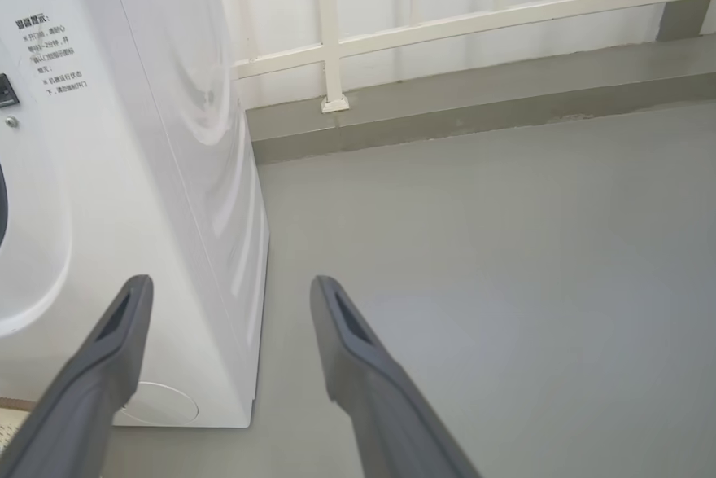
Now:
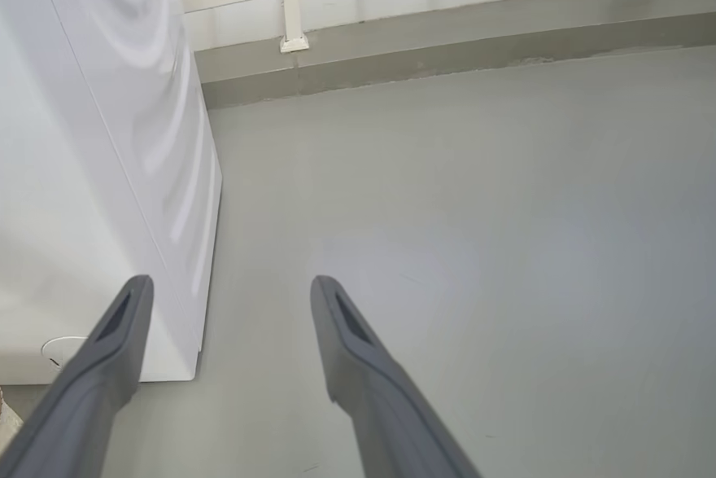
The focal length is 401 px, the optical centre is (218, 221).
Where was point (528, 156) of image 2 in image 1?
[574, 213]
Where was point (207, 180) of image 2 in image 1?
[257, 235]
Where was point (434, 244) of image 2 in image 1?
[482, 300]
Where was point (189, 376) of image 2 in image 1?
[245, 423]
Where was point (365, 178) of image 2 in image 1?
[409, 233]
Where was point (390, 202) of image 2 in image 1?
[436, 257]
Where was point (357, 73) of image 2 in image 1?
[397, 131]
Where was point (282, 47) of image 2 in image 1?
[324, 108]
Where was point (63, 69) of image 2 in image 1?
[160, 158]
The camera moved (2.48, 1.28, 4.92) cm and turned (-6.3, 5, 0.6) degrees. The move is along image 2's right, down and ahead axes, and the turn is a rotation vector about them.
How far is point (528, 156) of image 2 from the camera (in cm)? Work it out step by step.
In image 1: (574, 213)
Lens distortion: too large to triangulate
Depth ≈ 66.2 cm
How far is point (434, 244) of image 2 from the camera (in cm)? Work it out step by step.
In image 1: (482, 300)
Lens distortion: small
With the camera's turn undone = (482, 300) rotated by (6.3, -5, -0.6) degrees = (432, 250)
Parallax in y = 250 − 244 = 6 px, too small to triangulate
Depth ≈ 56.2 cm
